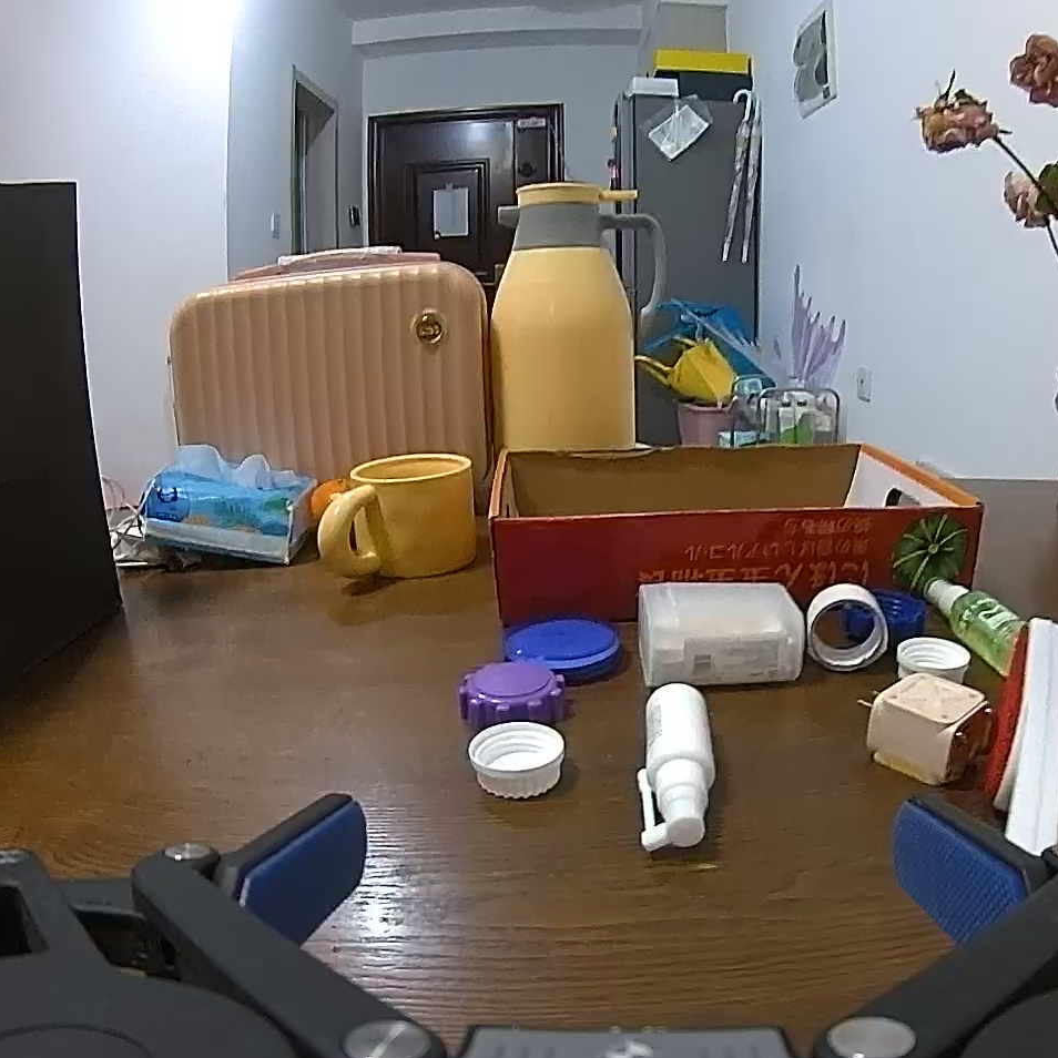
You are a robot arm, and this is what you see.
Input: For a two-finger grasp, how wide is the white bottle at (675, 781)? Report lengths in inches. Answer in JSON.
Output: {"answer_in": 1.1}
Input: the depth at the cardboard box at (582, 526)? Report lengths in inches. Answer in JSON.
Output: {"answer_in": 19.5}
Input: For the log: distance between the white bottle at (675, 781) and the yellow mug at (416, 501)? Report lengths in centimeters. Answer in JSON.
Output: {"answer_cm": 35.1}
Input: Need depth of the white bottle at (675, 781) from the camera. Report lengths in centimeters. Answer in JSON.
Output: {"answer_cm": 31.8}
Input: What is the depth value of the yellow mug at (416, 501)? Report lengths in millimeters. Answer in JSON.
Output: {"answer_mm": 587}
